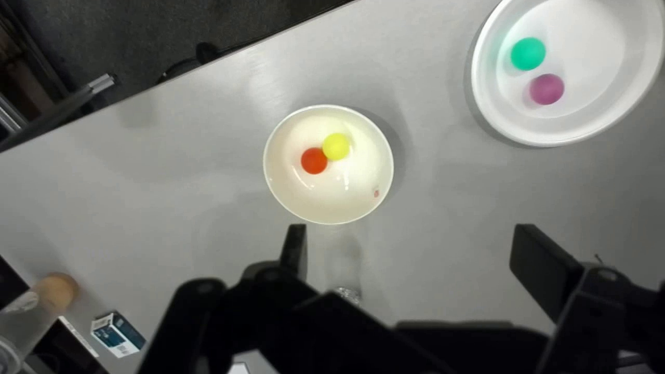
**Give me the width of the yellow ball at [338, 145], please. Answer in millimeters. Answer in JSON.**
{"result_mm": 40}

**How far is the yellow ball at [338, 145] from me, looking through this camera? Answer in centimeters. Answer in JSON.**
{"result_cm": 52.2}

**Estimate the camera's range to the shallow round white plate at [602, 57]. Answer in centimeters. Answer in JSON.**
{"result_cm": 48.6}

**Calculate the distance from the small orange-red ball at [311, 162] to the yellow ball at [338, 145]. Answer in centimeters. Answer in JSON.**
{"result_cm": 4.9}

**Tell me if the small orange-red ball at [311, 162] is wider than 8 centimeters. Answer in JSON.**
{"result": false}

